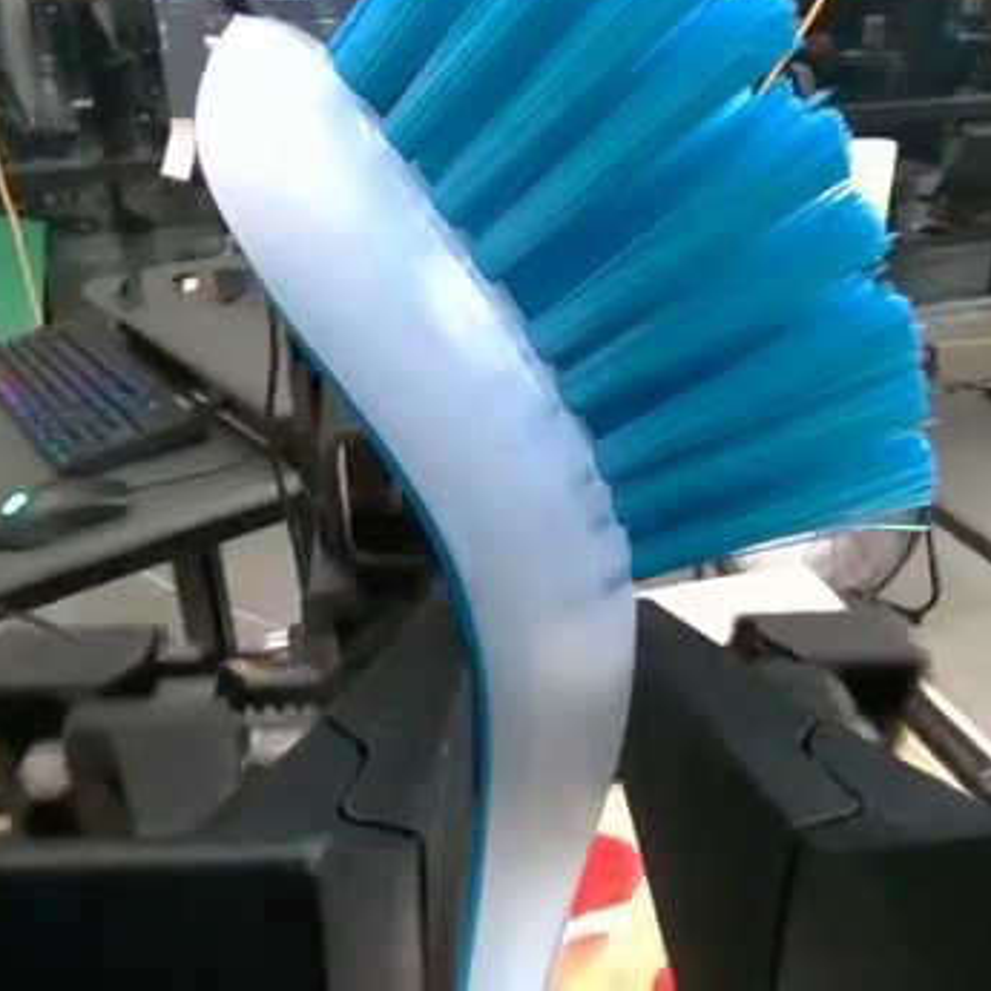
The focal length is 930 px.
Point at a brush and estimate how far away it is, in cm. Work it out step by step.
Pixel: (558, 231)
Opposite edges: (408, 491), (914, 331)
Size in the image = √((914 − 408)² + (491 − 331)²) = 531 px
Real size ≈ 4.6 cm
Distance = focal length × real size ÷ size in the image = 930 × 4.6 ÷ 531 = 8.1 cm
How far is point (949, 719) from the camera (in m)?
0.649
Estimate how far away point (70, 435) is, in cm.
97.3
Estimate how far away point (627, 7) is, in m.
0.074
